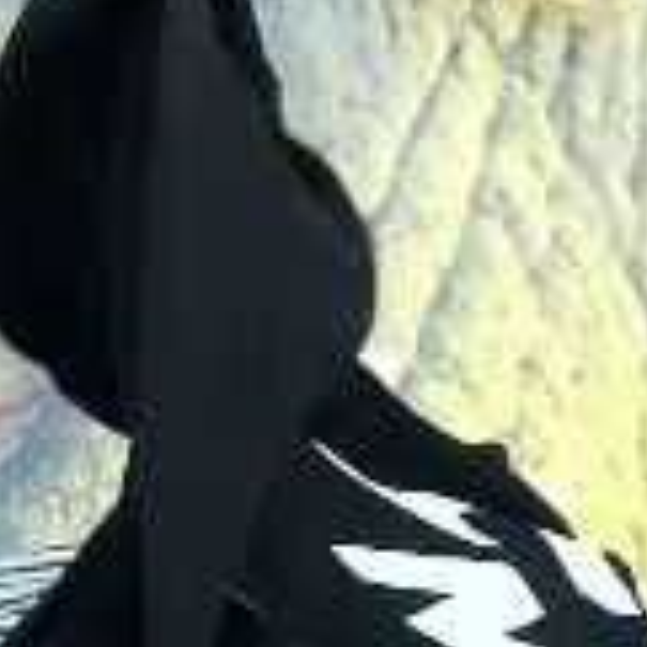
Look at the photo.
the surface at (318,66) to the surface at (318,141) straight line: 7.8 cm
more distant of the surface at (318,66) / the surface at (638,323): The surface at (318,66)
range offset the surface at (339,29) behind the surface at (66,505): 24.5 cm
